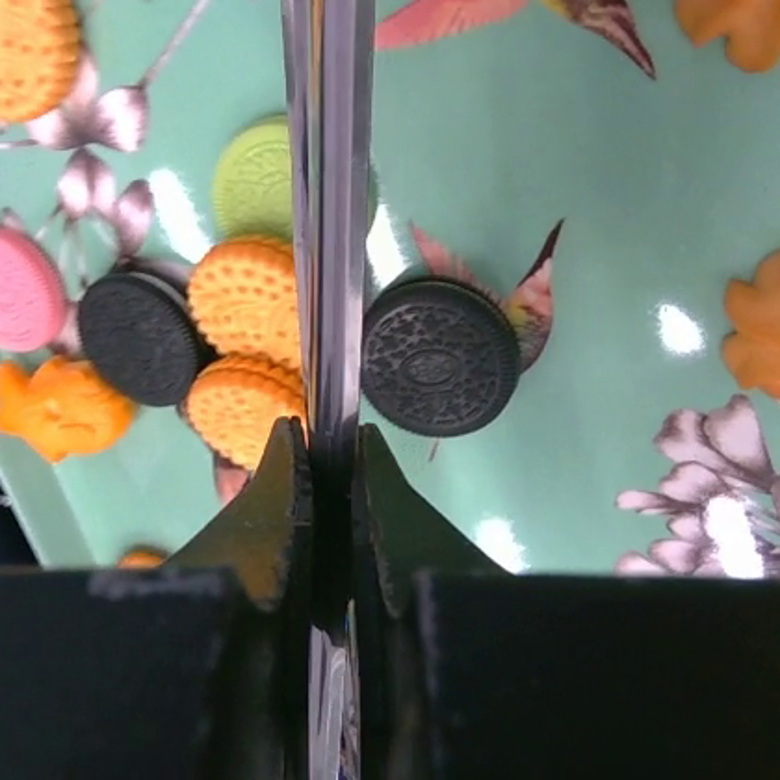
Question: If the black cookie seen at 439,342 and the pink cookie seen at 6,283 were accidentally swapped, on which side of the pink cookie seen at 6,283 would the black cookie seen at 439,342 then be, right or left?
Answer: left

Question: If a detector's box for the pink cookie seen at 6,283 landed squarely on the black cookie seen at 439,342, is the box displaced to the right or left of where it belongs?
Answer: right

